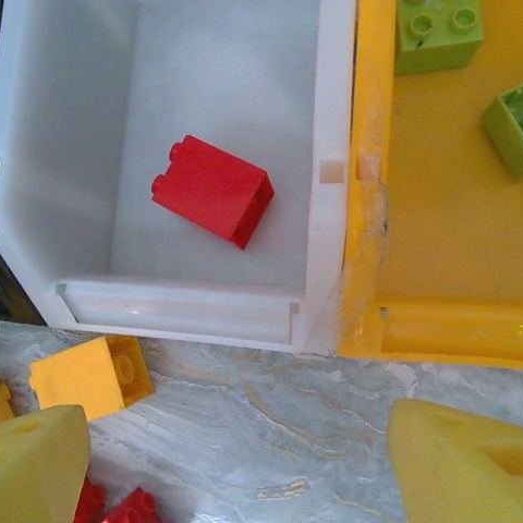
Operator: If this photo were rotated 180 degrees, which side would the yellow lego at (99, 375) be on, right or left?
Robot: Right.
Operator: Does nudging the yellow lego at (99, 375) on its left side, as the camera sees it, move it farther or closer, relative to the square green brick at (439, 32)?
Robot: Closer.
Operator: Scanning sideways across the image, starting from which edge, right or left, would the white bin at (105, 82) turn up sooner?
Robot: Left.
Operator: Picture a shutter sliding up over the image from the bottom. Which gets covered first: the yellow lego at (99, 375) or the square green brick at (439, 32)?
Robot: The yellow lego.
Operator: Rejecting the object shown higher in the frame, which of the yellow lego at (99, 375) or the square green brick at (439, 32) would be chosen?
Robot: The yellow lego.
